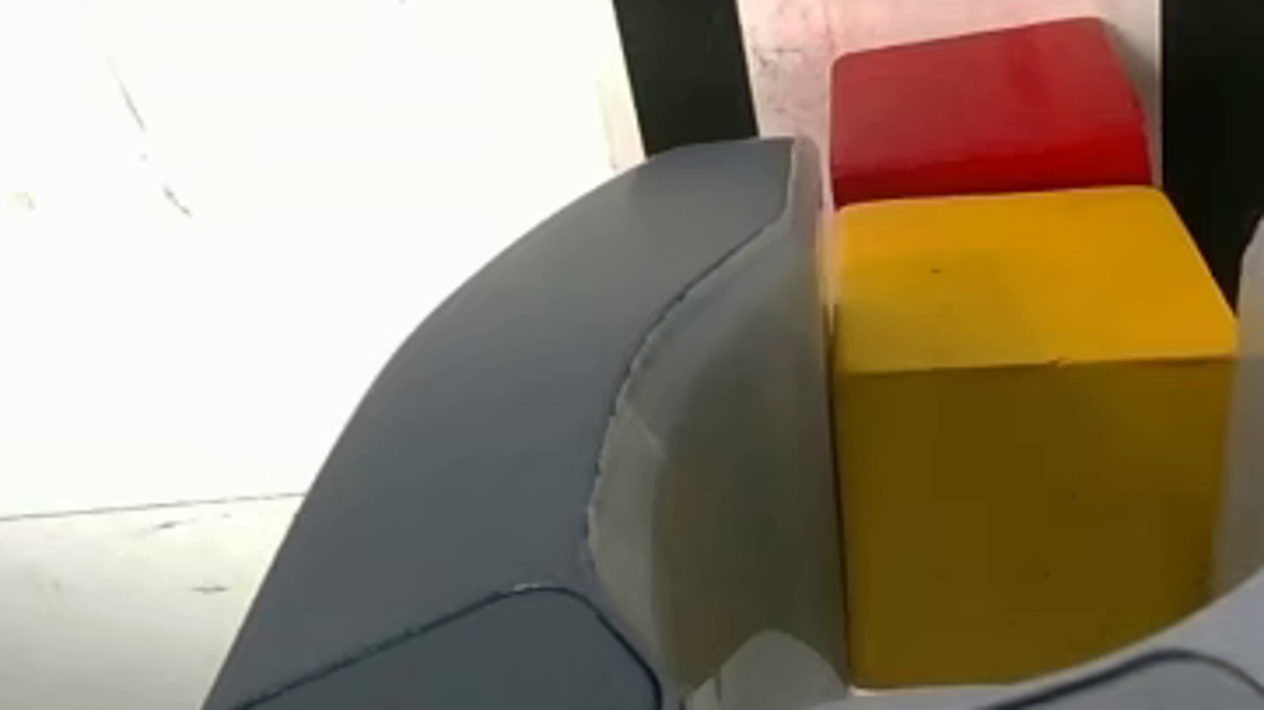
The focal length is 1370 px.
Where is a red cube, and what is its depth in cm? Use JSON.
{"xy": [989, 106], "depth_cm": 17.7}
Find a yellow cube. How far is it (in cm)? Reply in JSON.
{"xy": [1031, 438], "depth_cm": 12.0}
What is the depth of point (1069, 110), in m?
0.172
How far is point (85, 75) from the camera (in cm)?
20.8
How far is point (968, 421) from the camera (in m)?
0.120
